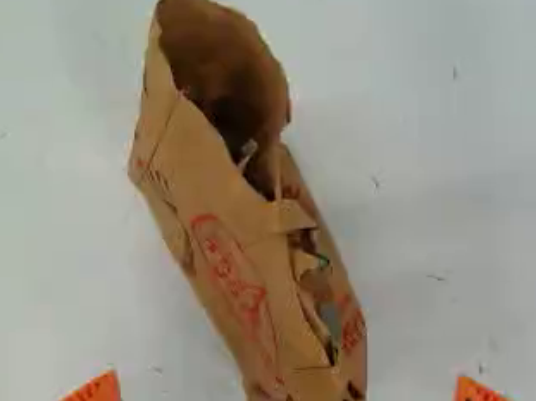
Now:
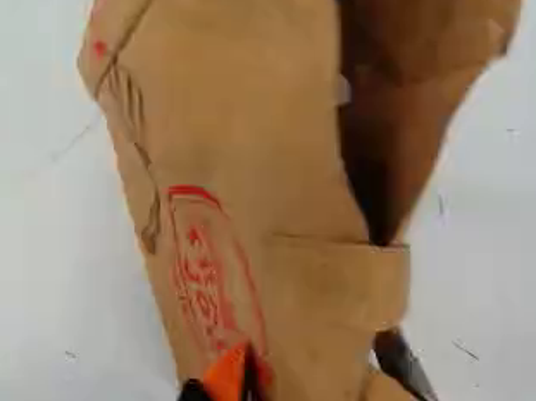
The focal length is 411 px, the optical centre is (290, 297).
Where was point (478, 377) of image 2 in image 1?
[452, 294]
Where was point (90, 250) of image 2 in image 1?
[153, 291]
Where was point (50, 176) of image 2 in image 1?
[115, 250]
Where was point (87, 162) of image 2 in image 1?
[136, 233]
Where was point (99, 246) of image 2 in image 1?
[158, 286]
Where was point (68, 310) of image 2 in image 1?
[149, 338]
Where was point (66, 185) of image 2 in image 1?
[127, 252]
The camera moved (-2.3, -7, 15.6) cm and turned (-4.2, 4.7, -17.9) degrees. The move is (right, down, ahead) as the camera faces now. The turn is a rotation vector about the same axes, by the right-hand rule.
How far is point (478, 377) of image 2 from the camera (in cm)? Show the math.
Same point in image 1: (452, 294)
Lens distortion: small
Without the rotation = (452, 294) rotated by (4.2, -4.7, 17.9) degrees = (412, 308)
Shift in y = 308 - 377 = -69 px
Pixels from centre = 308 - 297 = 11 px
Depth = (focal length * move down - pixels from centre * move ahead) / shift = (411 * (-7) - 11 * 15.6) / (-69) = (-2877 - 171.6) / (-69) = -3048.6 / (-69) = 44.2 cm
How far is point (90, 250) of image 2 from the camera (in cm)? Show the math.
Same point in image 1: (153, 291)
Lens distortion: small
Without the rotation = (153, 291) rotated by (4.2, -4.7, 17.9) degrees = (127, 212)
Shift in y = 212 - 250 = -38 px
Pixels from centre = 212 - 297 = -85 px
Depth = (focal length * move down - pixels from centre * move ahead) / shift = (411 * (-7) - (-85) * 15.6) / (-38) = (-2877 - (-1326)) / (-38) = -1551 / (-38) = 40.8 cm
